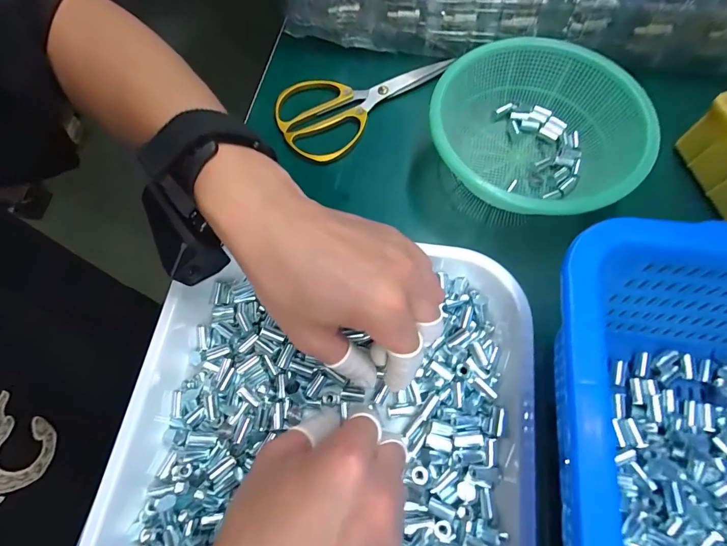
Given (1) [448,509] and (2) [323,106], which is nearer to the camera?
(1) [448,509]

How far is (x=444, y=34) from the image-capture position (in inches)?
13.81

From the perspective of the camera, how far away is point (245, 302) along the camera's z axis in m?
0.281

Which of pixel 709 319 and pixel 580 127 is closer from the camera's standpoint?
pixel 709 319

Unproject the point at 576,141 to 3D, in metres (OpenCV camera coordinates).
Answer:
(0.188, -0.116, 0.324)

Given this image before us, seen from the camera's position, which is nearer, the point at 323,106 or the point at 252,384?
the point at 252,384

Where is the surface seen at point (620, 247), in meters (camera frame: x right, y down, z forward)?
(0.130, -0.013, 0.186)

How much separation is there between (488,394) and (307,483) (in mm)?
125

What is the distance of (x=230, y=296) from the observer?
281 millimetres

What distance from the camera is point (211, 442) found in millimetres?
237

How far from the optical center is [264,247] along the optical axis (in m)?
0.177

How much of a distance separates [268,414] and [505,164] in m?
0.282

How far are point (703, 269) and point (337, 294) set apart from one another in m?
0.191

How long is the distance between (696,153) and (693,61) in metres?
0.111

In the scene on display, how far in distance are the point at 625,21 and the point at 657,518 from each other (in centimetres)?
38.9

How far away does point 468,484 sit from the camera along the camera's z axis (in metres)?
0.225

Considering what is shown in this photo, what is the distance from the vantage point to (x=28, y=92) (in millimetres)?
206

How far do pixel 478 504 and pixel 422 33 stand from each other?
15.70 inches

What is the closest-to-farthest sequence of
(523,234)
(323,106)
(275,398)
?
(275,398) < (523,234) < (323,106)

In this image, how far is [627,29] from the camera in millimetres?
335

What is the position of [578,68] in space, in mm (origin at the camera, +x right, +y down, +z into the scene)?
(181, -172, 308)

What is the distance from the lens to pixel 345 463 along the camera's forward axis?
16.9 cm

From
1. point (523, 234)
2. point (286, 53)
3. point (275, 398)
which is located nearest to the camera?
point (275, 398)
